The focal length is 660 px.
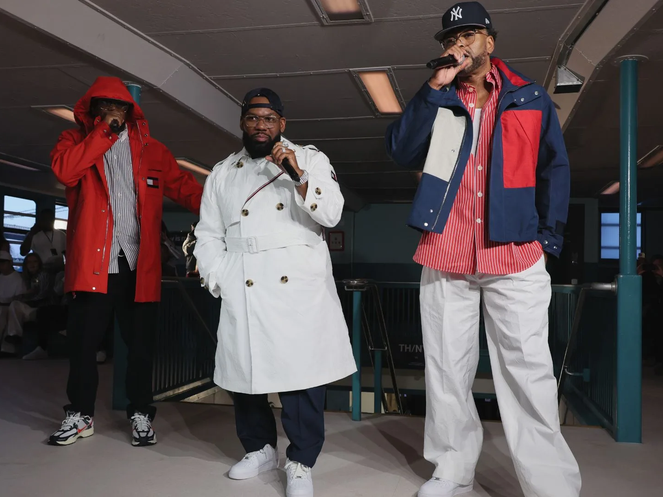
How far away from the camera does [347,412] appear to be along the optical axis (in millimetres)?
4281

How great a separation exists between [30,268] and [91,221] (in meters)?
4.94

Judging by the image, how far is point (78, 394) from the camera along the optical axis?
3.46 meters

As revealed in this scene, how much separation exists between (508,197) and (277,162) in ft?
2.93

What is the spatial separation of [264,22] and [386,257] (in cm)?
1210

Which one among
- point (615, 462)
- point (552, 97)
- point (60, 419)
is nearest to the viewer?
point (615, 462)

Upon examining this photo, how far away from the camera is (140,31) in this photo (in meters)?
5.16

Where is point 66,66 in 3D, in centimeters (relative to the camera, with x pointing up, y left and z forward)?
(158, 230, 575)

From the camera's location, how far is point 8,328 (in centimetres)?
714

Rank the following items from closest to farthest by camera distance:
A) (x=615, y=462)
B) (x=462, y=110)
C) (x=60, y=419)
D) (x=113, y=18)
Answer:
(x=462, y=110)
(x=615, y=462)
(x=60, y=419)
(x=113, y=18)

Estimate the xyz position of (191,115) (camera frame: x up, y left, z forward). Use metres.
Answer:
(1.49, 1.57, 7.44)

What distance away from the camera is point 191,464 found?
310cm

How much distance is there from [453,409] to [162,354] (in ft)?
9.42

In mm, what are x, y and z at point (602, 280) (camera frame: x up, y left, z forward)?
(-803, -6718, 16383)

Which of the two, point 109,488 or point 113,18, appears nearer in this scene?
point 109,488

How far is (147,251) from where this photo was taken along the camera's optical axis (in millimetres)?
3507

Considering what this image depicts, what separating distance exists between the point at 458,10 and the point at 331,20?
2.68m

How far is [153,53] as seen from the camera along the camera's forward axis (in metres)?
5.55

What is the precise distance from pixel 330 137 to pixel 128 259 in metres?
5.84

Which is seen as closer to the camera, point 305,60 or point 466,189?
point 466,189

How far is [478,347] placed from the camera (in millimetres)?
2678

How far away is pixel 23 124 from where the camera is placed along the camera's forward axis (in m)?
8.30

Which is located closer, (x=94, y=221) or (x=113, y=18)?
(x=94, y=221)
